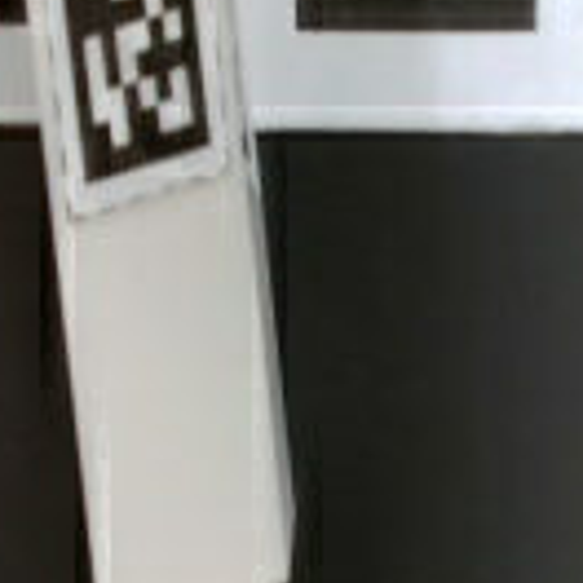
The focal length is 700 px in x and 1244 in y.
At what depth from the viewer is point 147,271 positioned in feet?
0.349

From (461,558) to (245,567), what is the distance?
5.5cm

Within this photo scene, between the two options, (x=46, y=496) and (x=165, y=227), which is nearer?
(x=165, y=227)

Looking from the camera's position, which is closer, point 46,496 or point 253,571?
point 253,571

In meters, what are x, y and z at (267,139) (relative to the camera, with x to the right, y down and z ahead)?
(-0.005, -0.017, 0.142)

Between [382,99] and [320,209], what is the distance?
18 mm

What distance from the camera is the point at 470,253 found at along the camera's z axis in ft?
0.461

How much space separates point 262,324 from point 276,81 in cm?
4.3

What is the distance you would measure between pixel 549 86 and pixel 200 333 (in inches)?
3.11

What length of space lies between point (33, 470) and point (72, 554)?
12 mm

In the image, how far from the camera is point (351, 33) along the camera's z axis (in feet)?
0.464

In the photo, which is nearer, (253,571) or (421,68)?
(253,571)

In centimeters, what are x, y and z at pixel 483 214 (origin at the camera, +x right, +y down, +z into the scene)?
(3.9, -0.9, 14.0)

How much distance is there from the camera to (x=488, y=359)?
14.0cm

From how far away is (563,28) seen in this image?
140 millimetres

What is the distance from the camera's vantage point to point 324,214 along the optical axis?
141 mm

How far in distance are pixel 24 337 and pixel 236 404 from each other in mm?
59

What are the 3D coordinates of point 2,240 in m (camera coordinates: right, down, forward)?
(-0.058, -0.006, 0.144)

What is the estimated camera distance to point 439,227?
5.54 inches

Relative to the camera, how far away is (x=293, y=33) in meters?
0.142

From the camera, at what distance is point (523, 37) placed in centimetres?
14.0
